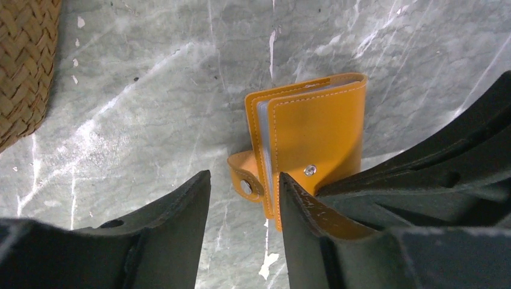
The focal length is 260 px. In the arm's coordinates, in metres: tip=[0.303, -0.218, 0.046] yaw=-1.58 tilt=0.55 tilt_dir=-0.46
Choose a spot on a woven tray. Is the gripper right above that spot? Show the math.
Woven tray: at (29, 16)
Spot straight below the gripper: (234, 154)
Gap right in the image ≈ -0.084 m
Gap up in the image ≈ 0.080 m
Image right, in the arm's axes = (cos(yaw), sin(yaw)) = (cos(-1.58), sin(-1.58)) = (-0.009, -1.000)
Image up, in the arm's axes = (-sin(yaw), cos(yaw)) = (1.000, -0.009)
Move = gap right × image right + gap up × image up = -0.084 × (-0.009, -1.000) + 0.080 × (1.000, -0.009) = (0.081, 0.083) m
Goal = tip + move = (0.303, -0.218) + (0.081, 0.083) = (0.384, -0.135) m
Length of the move = √(0.081² + 0.083²) = 0.116 m
Lined up (within 0.02 m)? 0.116 ≥ 0.02, so no
